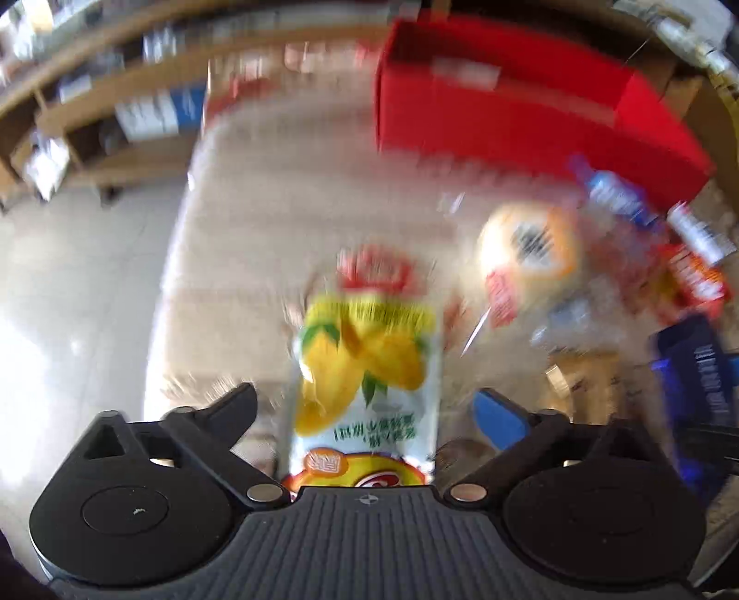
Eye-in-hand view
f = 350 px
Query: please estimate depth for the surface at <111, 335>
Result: 0.476 metres
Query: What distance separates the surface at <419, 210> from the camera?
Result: 0.213 metres
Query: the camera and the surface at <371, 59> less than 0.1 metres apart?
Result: no
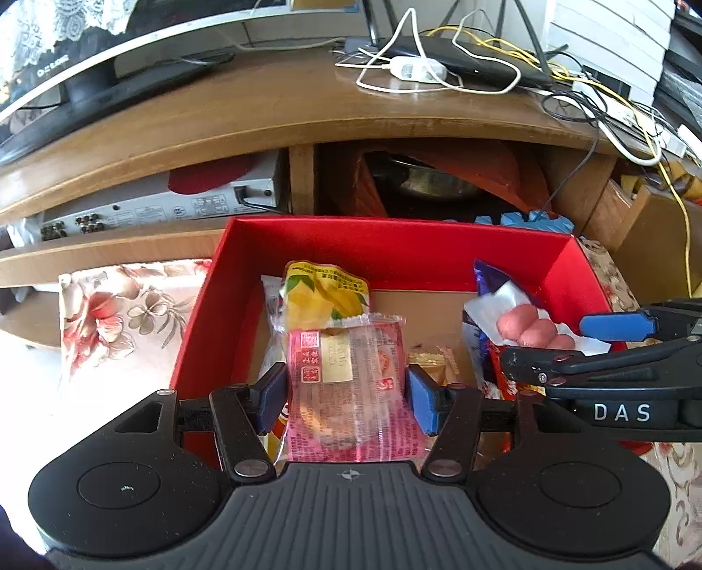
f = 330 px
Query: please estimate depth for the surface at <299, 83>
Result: 0.277 metres
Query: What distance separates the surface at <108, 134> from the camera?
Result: 0.234 metres
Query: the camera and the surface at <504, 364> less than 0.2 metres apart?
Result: yes
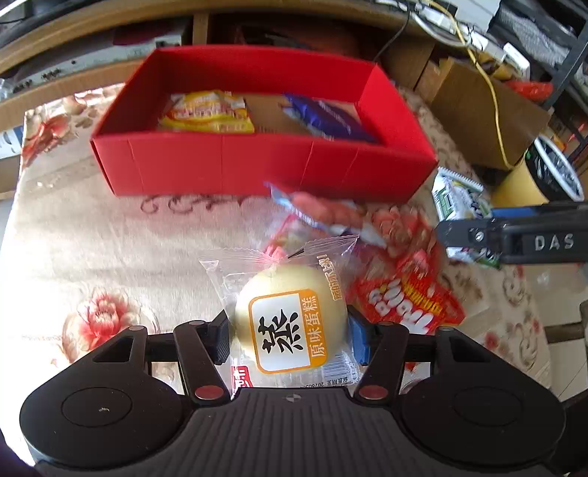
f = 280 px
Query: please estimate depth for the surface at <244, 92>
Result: 0.317 metres
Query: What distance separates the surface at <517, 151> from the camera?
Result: 0.552 metres
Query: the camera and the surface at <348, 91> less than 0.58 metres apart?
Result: yes
